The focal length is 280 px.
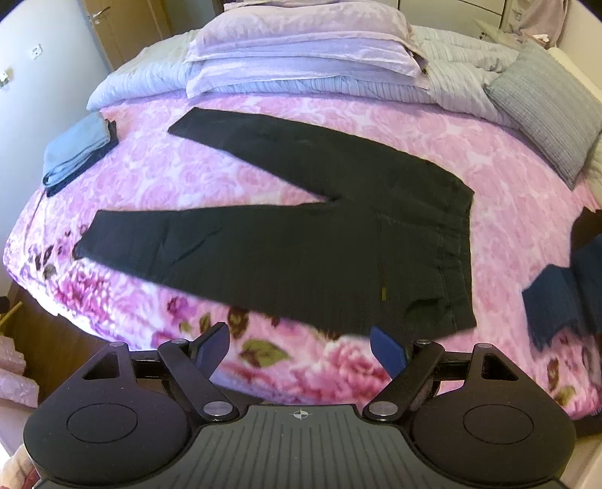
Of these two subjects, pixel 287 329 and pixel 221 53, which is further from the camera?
pixel 221 53

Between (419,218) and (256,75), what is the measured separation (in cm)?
64.2

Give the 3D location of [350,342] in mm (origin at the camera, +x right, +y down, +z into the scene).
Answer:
(82, 122, 423)

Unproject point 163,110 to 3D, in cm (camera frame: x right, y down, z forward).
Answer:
(-47.8, -54.8, 81.8)

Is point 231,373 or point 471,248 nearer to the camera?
point 231,373

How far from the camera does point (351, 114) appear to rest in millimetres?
700

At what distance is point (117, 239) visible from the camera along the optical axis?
0.54 m

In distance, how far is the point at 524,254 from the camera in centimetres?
46.7

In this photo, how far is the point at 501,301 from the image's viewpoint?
42.7cm

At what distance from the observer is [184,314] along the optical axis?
46.6 cm

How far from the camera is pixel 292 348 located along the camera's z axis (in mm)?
425

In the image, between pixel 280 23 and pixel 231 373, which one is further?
pixel 280 23

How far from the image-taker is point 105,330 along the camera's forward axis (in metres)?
0.48

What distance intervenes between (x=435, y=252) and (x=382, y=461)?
475 mm

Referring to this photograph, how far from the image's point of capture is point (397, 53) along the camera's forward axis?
560 millimetres

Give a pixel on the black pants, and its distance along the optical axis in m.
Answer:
[286,241], 0.491 m

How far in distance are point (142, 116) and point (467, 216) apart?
42.21 inches

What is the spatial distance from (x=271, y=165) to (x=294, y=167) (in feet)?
0.18

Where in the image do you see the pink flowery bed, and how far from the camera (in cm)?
(500,211), 52.3 cm
